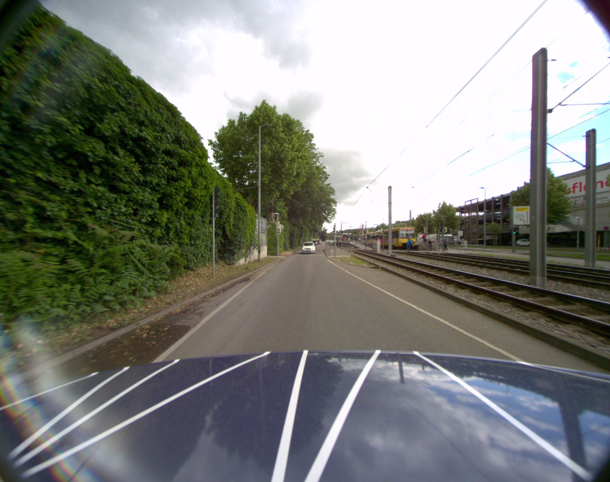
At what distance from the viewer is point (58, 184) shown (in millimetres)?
3568

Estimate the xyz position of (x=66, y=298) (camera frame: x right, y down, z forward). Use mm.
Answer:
(-3778, 860, 3375)

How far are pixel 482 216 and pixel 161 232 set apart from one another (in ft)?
217

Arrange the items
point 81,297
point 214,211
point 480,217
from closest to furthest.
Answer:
point 81,297 → point 214,211 → point 480,217

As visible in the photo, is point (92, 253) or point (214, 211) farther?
point (214, 211)

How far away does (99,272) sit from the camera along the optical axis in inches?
153

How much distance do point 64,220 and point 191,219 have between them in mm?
3072

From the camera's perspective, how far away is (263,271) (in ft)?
40.7

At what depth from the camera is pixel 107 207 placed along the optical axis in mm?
4346

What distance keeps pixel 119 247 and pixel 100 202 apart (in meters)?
0.90

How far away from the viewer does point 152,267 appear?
16.4ft

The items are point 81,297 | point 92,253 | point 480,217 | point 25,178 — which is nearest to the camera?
point 25,178

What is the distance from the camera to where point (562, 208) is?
27629mm

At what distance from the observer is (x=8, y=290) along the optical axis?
277 cm

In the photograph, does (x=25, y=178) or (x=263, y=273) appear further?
(x=263, y=273)

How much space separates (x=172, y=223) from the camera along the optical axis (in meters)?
5.96

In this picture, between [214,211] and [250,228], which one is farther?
[250,228]

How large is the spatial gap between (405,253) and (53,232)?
80.0ft

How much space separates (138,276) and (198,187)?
2.87 m

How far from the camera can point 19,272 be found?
8.85 feet

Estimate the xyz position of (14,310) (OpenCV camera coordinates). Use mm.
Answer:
(-3765, 866, 2765)

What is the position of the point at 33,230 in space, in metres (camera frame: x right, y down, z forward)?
(-4.27, -0.19, 3.36)

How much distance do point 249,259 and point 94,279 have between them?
10.8 m
